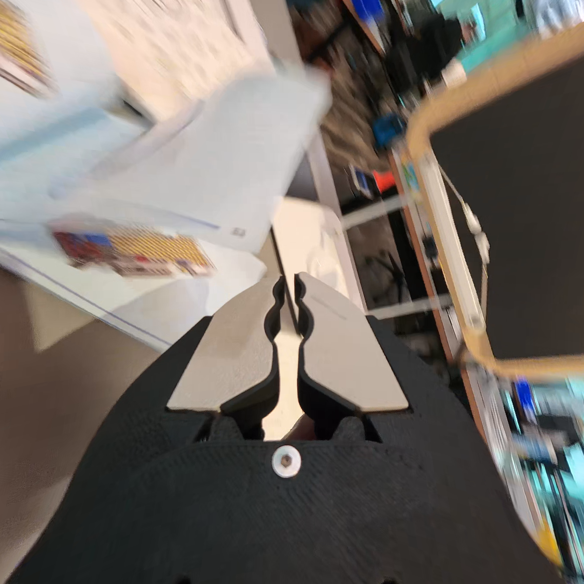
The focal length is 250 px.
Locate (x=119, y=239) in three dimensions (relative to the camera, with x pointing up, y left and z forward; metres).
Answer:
(0.038, 0.124, 0.177)

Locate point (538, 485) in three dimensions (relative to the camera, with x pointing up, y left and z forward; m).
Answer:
(-2.560, -3.256, 3.240)

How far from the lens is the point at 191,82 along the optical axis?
0.205 m

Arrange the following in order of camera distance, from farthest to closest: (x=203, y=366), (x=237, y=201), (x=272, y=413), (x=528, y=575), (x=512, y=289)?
1. (x=512, y=289)
2. (x=272, y=413)
3. (x=237, y=201)
4. (x=203, y=366)
5. (x=528, y=575)

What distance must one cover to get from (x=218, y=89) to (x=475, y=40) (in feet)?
20.925

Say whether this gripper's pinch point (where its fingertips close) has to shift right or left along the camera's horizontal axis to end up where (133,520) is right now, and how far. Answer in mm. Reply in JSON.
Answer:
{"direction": "left", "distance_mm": 26}

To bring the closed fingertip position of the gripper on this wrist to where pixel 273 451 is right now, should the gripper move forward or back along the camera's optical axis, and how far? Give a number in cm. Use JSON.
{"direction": "back", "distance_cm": 9.3}

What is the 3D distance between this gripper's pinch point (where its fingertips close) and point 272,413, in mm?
149

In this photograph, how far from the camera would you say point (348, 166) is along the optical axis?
1760 mm

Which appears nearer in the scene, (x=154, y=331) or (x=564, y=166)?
(x=154, y=331)

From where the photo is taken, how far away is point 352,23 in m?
1.746

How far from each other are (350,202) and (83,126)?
6.290 ft

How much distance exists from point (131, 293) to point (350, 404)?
0.175 m

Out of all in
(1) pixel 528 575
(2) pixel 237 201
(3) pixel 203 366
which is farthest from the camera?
(2) pixel 237 201

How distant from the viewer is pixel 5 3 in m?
0.136

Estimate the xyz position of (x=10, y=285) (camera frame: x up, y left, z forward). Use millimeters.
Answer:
(4, 160, 140)

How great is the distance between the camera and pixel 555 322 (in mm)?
248

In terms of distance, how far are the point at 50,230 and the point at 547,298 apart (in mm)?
420

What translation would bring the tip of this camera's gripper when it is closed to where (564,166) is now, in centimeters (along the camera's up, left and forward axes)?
(11.3, -26.3, 9.1)

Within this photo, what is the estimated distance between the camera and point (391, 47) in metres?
2.897

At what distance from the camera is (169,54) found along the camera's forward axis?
189mm

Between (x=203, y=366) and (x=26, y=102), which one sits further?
(x=26, y=102)

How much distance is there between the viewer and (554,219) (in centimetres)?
24.2

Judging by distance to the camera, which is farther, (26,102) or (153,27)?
(153,27)

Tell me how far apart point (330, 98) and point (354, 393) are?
11.134 feet

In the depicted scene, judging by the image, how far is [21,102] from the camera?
0.138 m

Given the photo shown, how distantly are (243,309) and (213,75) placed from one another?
0.774 feet
